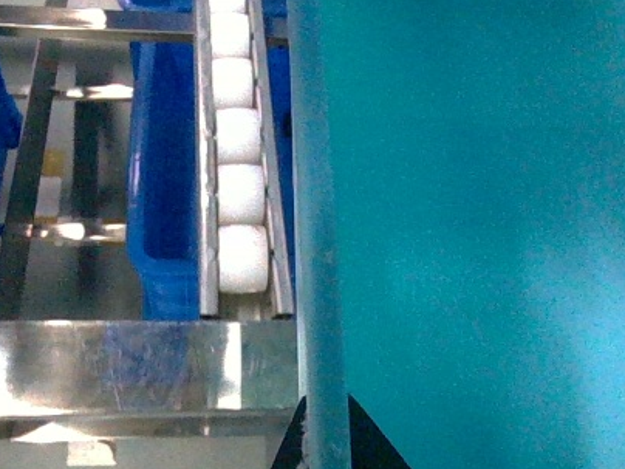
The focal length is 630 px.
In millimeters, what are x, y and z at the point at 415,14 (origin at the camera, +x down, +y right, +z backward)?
(-67, 31, -200)

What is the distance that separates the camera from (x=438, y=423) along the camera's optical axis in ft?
0.53

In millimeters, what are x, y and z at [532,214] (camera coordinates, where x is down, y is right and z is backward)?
(-6, 62, -186)

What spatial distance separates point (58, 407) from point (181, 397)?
0.151ft

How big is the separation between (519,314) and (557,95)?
0.233 ft

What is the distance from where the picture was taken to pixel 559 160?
0.633 ft

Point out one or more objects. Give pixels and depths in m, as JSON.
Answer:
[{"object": "rollers", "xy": [237, 126], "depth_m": 0.336}]

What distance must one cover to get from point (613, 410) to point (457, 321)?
47 mm

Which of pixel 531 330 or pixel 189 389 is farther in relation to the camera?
pixel 189 389

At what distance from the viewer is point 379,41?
19.6 centimetres

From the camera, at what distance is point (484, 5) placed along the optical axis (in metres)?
0.20

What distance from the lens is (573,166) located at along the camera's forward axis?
0.19 meters

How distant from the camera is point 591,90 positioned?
201mm

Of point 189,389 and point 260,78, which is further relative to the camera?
point 260,78

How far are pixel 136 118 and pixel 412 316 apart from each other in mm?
508

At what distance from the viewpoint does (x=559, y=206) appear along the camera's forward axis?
188mm

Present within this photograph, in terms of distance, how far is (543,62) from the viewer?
0.664 ft

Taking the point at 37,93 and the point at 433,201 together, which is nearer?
the point at 433,201
